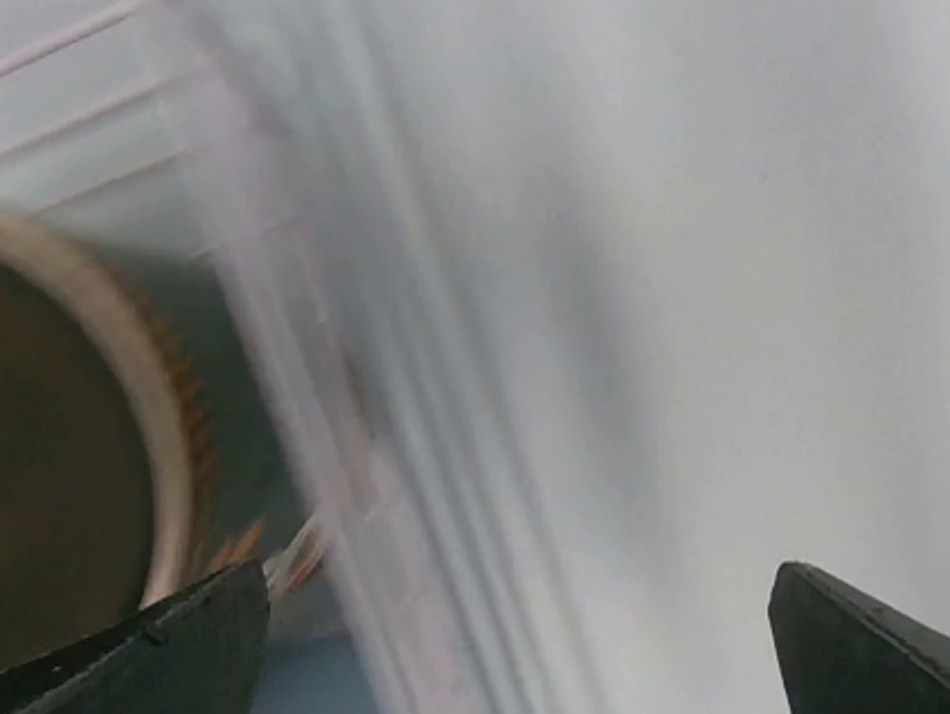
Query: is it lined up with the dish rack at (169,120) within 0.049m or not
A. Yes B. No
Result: B. No
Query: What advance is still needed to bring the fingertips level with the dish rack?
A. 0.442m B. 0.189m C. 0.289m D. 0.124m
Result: B. 0.189m
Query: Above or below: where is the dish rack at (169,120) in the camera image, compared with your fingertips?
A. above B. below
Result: A. above
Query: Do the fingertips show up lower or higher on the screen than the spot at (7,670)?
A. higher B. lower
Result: A. higher
